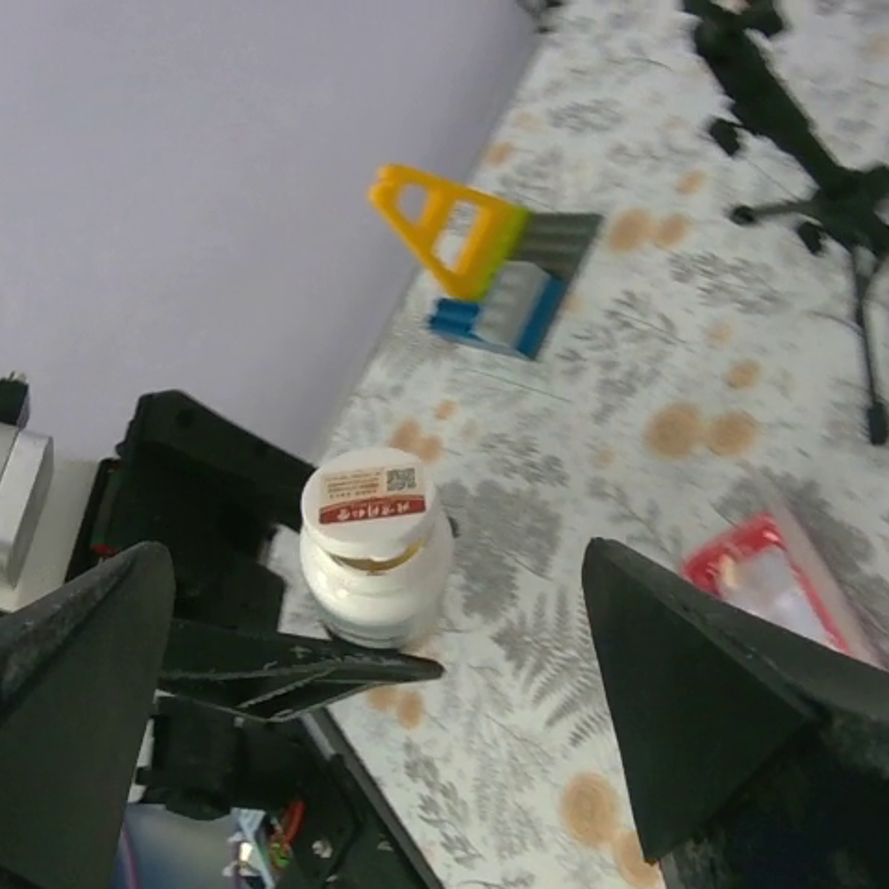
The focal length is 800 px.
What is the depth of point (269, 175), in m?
0.809
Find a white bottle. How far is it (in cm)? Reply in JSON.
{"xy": [376, 547], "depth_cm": 21.8}
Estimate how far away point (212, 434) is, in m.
0.293
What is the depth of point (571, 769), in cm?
48.8
